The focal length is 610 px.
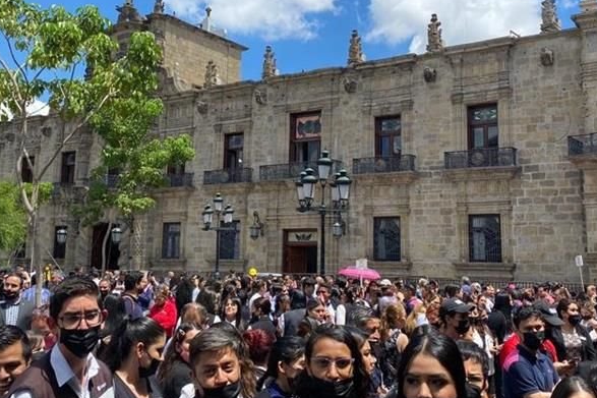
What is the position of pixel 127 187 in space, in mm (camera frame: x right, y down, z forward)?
(-6155, -407, 21882)

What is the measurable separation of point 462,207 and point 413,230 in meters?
1.80

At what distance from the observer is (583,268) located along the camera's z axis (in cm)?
1799

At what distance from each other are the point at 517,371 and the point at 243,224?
67.4ft

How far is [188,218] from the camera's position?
84.0 feet

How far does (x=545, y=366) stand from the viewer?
13.8ft

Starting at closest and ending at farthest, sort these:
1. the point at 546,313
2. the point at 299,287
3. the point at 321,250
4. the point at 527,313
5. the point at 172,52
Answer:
1. the point at 527,313
2. the point at 546,313
3. the point at 321,250
4. the point at 299,287
5. the point at 172,52

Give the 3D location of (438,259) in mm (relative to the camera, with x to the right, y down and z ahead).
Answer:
(4587, 1959, 20398)

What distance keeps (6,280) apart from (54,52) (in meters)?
5.61

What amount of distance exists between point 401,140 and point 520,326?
17761 mm

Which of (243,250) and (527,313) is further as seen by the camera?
(243,250)

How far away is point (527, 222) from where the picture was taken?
1918cm

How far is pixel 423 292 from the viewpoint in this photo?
12618mm

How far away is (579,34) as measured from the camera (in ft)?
61.7

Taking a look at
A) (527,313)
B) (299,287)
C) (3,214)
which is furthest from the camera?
(3,214)

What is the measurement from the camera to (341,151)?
2266cm

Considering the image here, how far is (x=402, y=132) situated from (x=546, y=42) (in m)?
5.36

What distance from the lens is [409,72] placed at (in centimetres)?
2167

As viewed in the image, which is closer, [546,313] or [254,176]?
[546,313]

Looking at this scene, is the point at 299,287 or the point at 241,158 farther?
the point at 241,158

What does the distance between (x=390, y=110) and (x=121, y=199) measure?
9992 mm

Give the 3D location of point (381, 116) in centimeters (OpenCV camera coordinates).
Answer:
(299, -298, 2222)

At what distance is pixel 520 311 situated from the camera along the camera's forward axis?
14.8 feet
